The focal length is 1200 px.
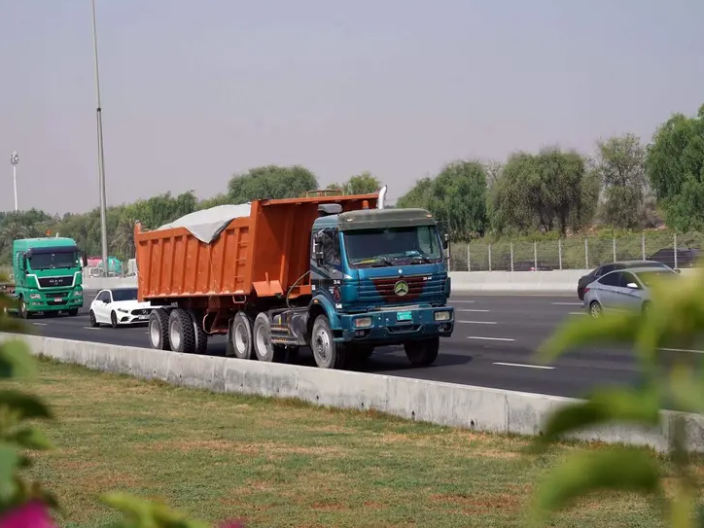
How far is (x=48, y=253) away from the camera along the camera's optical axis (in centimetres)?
4432

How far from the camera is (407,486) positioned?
10101 millimetres

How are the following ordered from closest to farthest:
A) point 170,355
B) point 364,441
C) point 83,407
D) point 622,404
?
point 622,404 → point 364,441 → point 83,407 → point 170,355

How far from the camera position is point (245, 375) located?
18.6 meters

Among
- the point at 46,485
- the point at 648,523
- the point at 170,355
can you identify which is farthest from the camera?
the point at 170,355

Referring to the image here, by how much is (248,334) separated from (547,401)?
12794 mm

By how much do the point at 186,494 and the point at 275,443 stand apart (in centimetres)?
303

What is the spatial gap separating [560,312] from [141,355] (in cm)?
1542

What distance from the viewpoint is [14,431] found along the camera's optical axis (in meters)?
1.20

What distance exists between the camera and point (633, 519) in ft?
28.4

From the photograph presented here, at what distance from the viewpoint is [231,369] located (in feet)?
62.2

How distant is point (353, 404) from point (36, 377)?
14.9 meters

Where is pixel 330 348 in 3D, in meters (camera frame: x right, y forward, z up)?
(-0.39, 21.18, -1.49)

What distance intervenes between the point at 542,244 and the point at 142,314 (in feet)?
72.3

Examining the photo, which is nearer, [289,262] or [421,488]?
[421,488]

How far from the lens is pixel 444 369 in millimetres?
21107

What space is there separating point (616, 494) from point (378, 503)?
28.5 ft

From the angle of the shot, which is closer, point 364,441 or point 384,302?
point 364,441

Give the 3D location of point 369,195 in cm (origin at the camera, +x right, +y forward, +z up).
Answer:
(34, 2389, 135)

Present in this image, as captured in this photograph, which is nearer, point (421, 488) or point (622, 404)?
point (622, 404)

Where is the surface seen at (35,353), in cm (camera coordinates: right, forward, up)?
(-30, 113, -8)

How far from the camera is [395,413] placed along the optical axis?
15.1 metres

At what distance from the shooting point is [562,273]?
4793 centimetres
